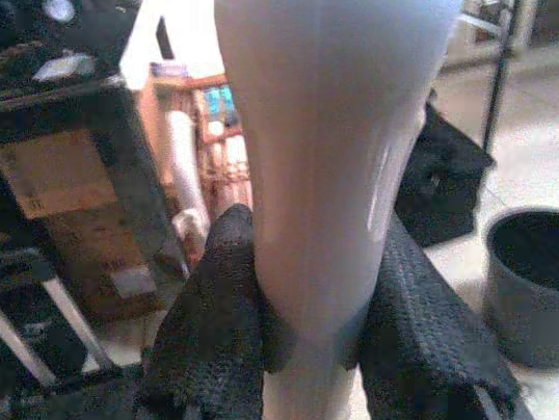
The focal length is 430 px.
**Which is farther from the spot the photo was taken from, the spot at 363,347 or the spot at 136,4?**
The spot at 136,4

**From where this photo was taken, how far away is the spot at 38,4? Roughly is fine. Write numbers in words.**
Eighty-four centimetres

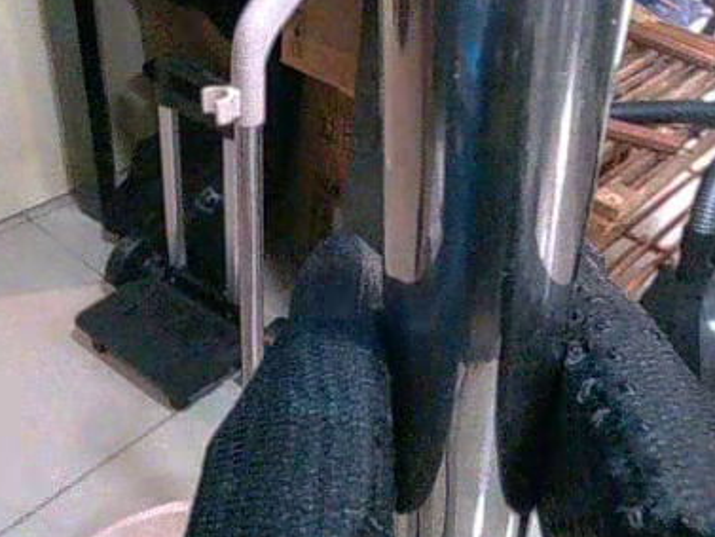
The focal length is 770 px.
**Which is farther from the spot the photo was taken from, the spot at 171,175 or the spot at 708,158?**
The spot at 171,175

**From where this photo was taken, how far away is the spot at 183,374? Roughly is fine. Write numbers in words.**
One hundred six centimetres

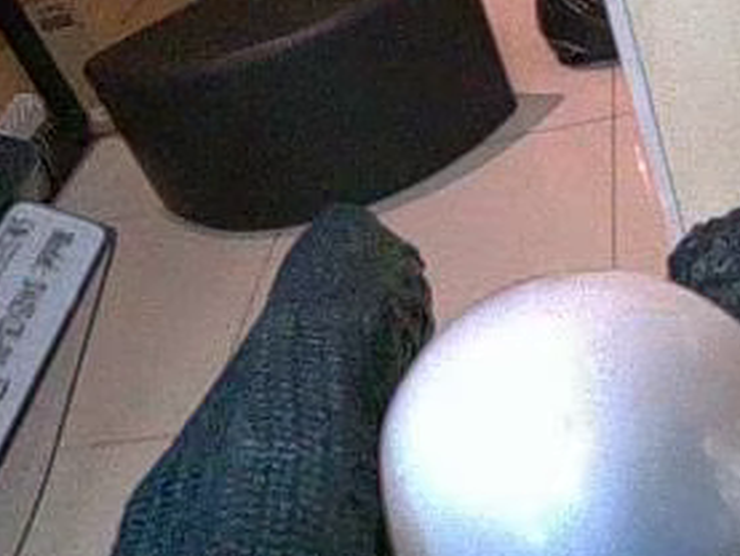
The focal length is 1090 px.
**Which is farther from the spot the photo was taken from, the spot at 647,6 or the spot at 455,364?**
The spot at 647,6

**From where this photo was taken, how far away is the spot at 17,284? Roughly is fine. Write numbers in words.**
Twelve centimetres

